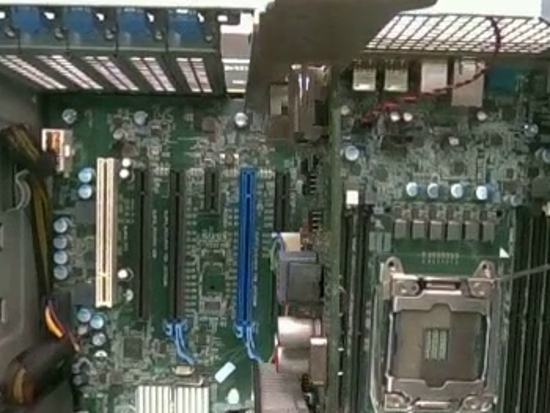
At what distance from the camera does point <379, 176> appear? In cm, please. Roughly is fine.
=> Approx. 37 cm.
What's the depth to the motherboard at <205, 266>? In cm, please. Roughly is fine.
=> Approx. 37 cm.
From point <363, 187>, how far is point <492, 189>? In cm, please. Roughly is fine.
=> Approx. 8 cm.
What distance is there between the CPU socket at <434, 344> and the motherboard at <205, 266>? In cm, please. Roughly is fine.
=> Approx. 15 cm.
Compute the depth of the CPU socket at <434, 344> in camera coordinates. In cm, please. Roughly is fine.
=> Approx. 37 cm.
If I'm looking through this camera, how far away is point <363, 187>? In cm, please. Roughly is fine.
=> Approx. 37 cm.
